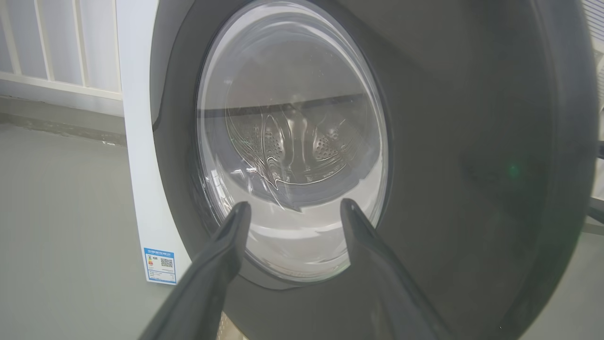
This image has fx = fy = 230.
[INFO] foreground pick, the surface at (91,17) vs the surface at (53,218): the surface at (53,218)
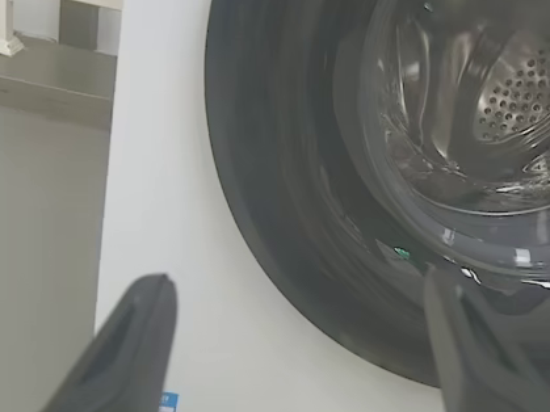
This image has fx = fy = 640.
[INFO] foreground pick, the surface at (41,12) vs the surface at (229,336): the surface at (229,336)
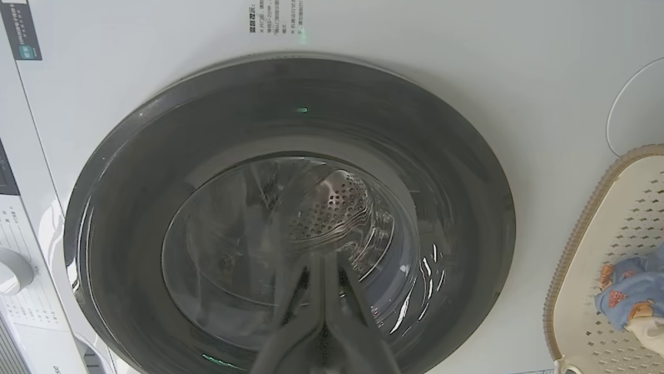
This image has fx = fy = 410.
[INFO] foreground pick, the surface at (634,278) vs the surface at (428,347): the surface at (634,278)
